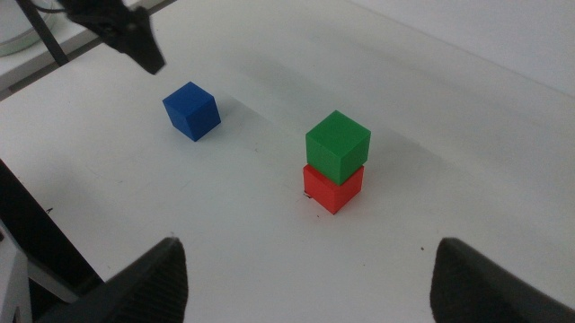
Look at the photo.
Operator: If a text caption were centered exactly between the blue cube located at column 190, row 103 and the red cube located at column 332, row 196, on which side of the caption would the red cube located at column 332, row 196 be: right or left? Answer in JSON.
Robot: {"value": "right"}
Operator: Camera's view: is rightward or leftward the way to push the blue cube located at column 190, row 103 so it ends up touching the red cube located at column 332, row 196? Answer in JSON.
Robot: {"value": "rightward"}
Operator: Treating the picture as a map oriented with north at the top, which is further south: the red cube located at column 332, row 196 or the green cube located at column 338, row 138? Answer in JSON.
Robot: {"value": "the red cube"}
